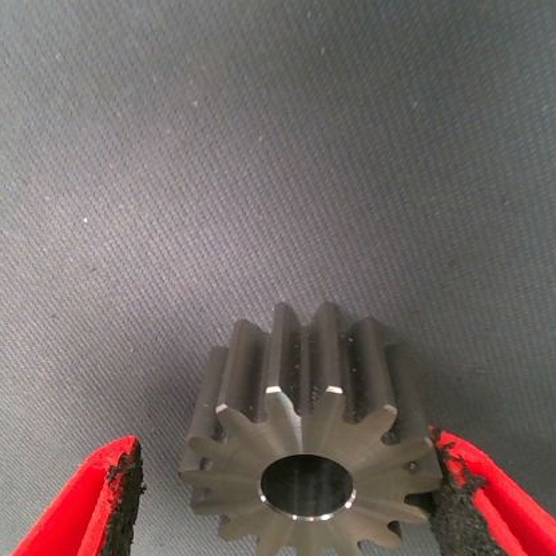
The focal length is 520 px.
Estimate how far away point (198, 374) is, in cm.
10.0
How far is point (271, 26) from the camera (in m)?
0.068
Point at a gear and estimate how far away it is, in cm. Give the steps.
Location: (308, 441)
Edges: (195, 404), (440, 466)
Apparent size = √((440 - 195)² + (466 - 404)²) = 253 px
Real size ≈ 3.9 cm
Distance = focal length · real size / apparent size = 520 · 3.9 / 253 = 8.0 cm
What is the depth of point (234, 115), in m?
0.074
